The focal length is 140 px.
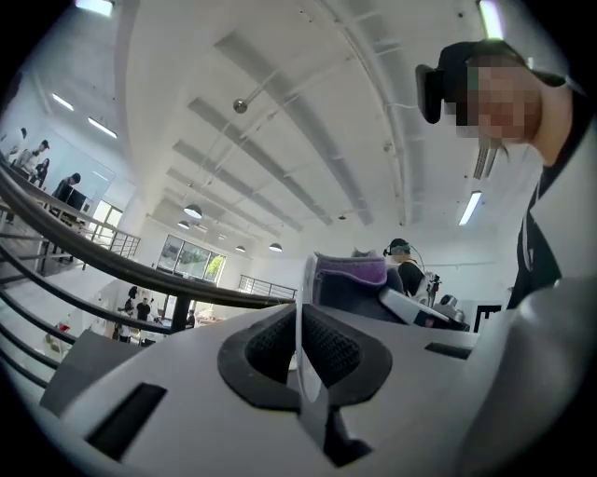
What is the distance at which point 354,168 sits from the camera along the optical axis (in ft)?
9.449

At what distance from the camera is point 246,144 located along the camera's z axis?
2901mm

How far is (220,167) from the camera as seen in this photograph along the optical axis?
3.765 meters

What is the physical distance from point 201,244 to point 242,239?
7.336ft

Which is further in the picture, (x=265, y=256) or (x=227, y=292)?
(x=265, y=256)

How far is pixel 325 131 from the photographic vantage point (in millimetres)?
2262

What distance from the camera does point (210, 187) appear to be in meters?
4.730

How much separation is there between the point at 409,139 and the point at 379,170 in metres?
0.989

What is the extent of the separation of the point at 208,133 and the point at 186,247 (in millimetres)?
5926

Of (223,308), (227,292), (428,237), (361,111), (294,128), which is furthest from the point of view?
(223,308)

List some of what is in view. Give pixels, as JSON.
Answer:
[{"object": "plate", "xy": [298, 358]}]

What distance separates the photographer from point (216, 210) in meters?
5.991

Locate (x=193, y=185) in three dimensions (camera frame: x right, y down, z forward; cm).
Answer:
(-397.1, -188.7, 447.2)

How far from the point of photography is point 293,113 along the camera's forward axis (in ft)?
6.400

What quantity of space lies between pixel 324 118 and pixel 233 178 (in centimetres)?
339.2

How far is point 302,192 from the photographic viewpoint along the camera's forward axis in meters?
4.295

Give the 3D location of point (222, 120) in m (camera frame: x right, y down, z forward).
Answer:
(-1.671, -2.533, 2.370)

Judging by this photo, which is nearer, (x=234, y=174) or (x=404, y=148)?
(x=404, y=148)
